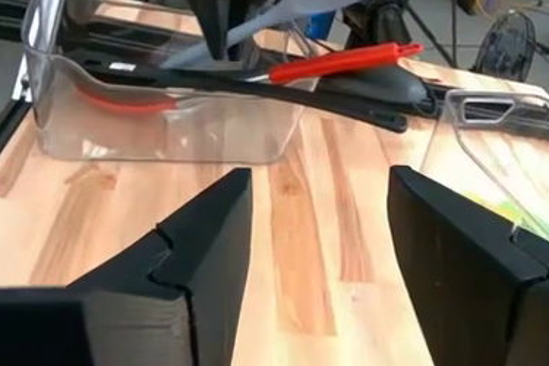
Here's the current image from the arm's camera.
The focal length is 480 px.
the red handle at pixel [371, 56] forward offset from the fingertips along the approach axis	28.2 cm
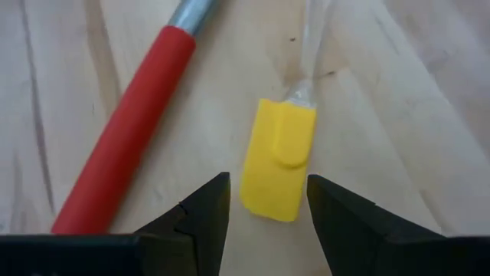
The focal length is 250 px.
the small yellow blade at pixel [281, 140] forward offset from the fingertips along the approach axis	2.6 cm
